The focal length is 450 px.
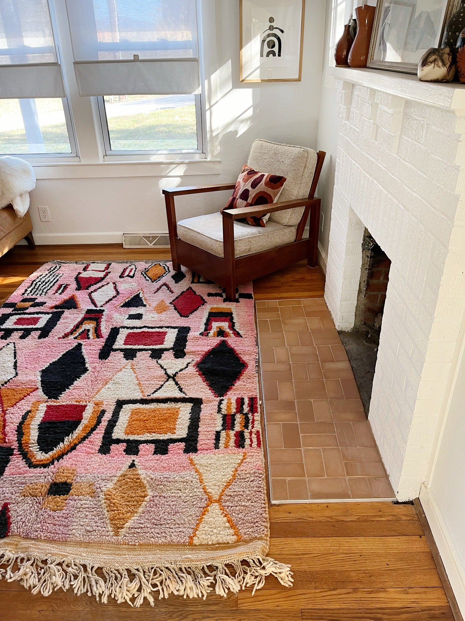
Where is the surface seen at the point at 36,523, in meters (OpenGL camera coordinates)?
(-0.68, -0.74, -1.58)

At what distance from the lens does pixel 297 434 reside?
1926mm

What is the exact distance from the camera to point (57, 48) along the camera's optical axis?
329 cm

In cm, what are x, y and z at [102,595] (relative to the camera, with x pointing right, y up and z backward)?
(-40, -87, -139)

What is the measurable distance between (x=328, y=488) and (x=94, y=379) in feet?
4.08

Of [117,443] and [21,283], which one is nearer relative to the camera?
[117,443]

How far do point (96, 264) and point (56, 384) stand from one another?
151 cm

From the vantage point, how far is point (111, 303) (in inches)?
117

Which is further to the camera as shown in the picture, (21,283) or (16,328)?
(21,283)

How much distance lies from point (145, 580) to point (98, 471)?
48 cm

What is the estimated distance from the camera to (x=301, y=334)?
2.60 m

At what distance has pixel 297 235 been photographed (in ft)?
10.6

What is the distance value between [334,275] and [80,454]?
1693 mm

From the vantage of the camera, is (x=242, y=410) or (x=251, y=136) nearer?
(x=242, y=410)

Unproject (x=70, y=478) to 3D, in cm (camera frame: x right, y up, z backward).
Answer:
(-62, -64, -174)

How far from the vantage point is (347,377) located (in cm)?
226

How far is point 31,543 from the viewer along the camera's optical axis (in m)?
1.52

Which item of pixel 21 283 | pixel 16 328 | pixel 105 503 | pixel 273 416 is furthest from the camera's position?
pixel 21 283

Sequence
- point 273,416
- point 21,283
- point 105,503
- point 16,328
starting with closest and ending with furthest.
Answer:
point 105,503
point 273,416
point 16,328
point 21,283

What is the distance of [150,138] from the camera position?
3.68m

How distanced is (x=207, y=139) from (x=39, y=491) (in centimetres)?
282

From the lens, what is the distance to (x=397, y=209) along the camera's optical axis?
1630 mm

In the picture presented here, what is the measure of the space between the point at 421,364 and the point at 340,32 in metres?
2.30
